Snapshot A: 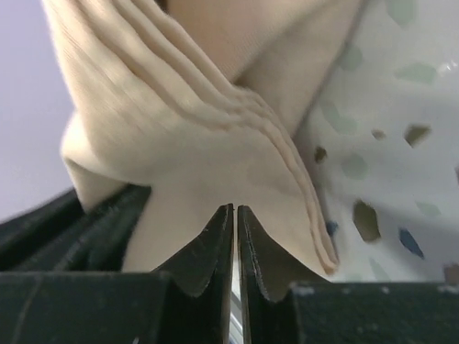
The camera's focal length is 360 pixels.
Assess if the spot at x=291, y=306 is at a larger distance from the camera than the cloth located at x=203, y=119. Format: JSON {"value": false}
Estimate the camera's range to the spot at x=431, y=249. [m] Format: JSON {"value_m": 0.121}
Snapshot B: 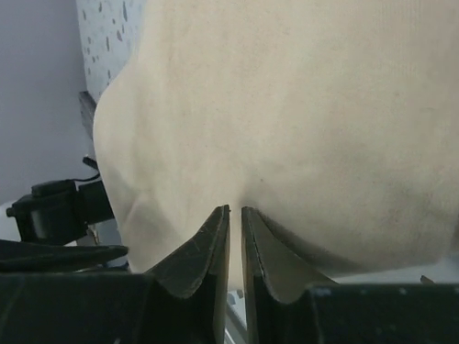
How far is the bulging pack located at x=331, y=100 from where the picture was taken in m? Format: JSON {"value_m": 0.102}
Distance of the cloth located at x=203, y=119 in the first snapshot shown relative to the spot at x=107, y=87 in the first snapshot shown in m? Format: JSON {"value_m": 0.032}
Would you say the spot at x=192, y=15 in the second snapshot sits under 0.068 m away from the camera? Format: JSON {"value": false}
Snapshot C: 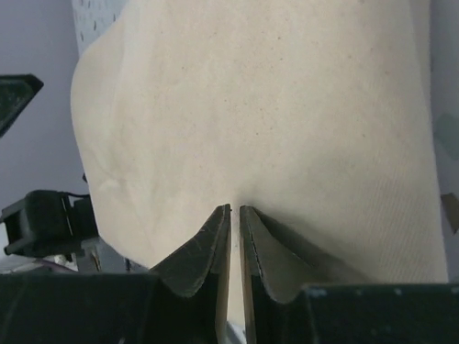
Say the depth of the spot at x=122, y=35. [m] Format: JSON {"value_m": 0.229}
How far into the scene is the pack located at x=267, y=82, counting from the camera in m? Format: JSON {"value_m": 0.130}
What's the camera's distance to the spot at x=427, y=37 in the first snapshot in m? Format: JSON {"value_m": 0.097}
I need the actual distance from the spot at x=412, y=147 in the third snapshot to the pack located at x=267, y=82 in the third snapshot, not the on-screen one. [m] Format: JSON {"value_m": 0.056}
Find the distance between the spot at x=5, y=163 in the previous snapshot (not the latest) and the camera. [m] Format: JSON {"value_m": 0.737}
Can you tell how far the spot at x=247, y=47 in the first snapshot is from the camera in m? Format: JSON {"value_m": 0.106}
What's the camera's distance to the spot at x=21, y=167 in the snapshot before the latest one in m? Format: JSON {"value_m": 0.758}
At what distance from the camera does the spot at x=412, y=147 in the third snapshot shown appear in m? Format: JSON {"value_m": 0.096}
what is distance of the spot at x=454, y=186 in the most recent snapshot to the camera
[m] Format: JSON {"value_m": 0.116}
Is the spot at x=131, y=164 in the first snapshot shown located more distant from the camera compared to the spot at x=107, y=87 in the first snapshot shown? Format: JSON {"value": true}
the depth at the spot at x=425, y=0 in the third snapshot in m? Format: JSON {"value_m": 0.097}
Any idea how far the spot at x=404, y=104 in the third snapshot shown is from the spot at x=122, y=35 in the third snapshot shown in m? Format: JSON {"value_m": 0.189}
